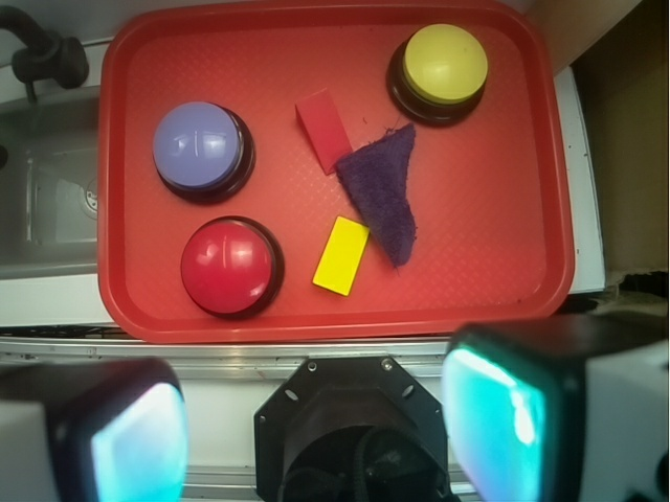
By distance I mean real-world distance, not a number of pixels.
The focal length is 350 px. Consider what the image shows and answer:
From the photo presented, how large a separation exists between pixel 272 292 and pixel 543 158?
27.0 cm

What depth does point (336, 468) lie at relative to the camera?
0.200 meters

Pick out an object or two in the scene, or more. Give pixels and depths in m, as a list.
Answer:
- red block (322, 130): 0.288 m

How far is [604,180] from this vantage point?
0.306 metres

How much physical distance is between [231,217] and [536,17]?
0.339 metres

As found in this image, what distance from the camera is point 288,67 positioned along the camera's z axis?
309mm

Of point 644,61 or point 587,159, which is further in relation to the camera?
point 587,159

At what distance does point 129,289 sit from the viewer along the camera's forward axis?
29.9 cm

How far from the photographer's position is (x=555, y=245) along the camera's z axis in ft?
0.969

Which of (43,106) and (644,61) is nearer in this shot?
(644,61)

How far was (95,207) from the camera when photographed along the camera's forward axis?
0.307 meters

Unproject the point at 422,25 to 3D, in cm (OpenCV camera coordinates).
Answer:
(9.8, -21.6, 31.1)

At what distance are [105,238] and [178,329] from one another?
0.102m

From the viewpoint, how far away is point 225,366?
0.291 m

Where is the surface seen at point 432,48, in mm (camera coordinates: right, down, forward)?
(94, -170, 272)

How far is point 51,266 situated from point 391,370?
12.45 inches

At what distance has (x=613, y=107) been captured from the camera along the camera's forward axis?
0.945 feet
